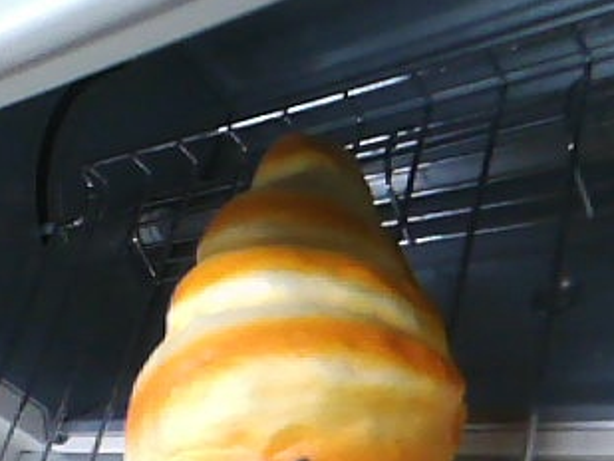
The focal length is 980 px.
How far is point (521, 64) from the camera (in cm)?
34.8
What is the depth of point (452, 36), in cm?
36.4
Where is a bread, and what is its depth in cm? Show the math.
Pixel: (297, 354)
Opposite edges: (164, 337), (459, 439)
Apparent size = √((459 − 164)² + (439 − 337)²) = 312 px
Actual size ≈ 6.7 cm
Depth = focal length × actual size / apparent size = 980 × 6.7 / 312 = 21.0 cm
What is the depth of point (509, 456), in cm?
25.0
